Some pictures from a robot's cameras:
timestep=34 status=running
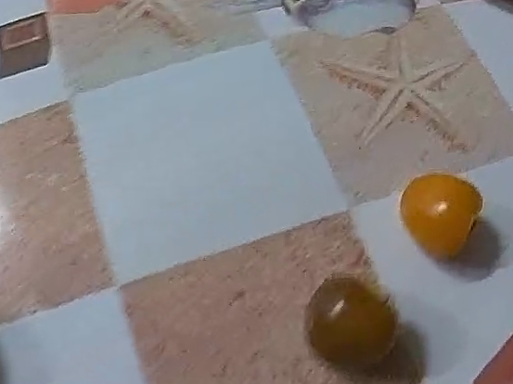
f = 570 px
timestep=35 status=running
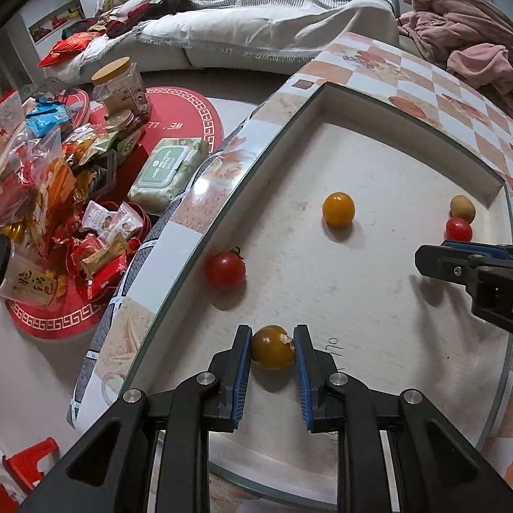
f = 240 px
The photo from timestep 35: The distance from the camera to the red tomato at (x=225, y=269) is 12.9 centimeters.
